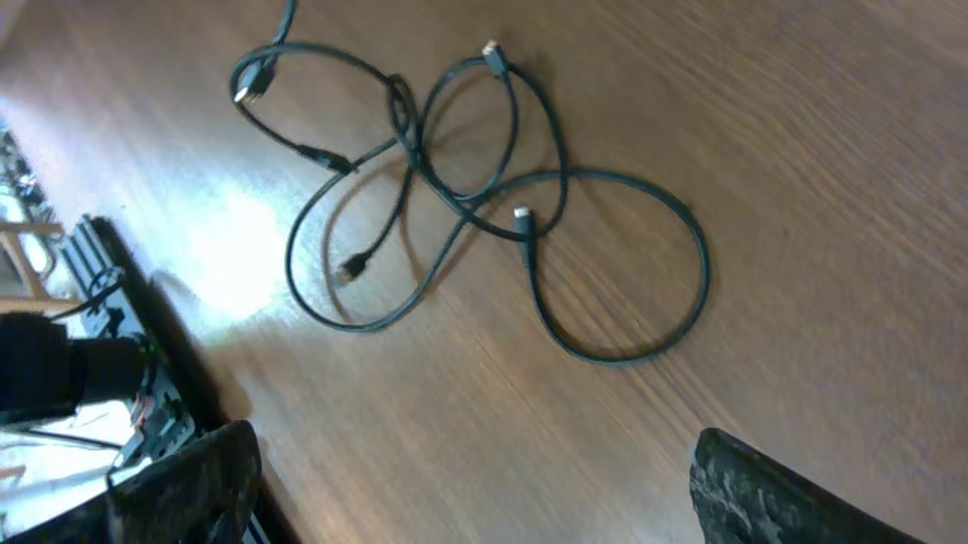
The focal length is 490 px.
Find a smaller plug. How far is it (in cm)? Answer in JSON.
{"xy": [351, 269], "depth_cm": 43.4}
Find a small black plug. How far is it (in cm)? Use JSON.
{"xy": [495, 59], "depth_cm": 37.2}
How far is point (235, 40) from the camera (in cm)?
51.2
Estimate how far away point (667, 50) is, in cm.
35.0
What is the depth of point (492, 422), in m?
0.38
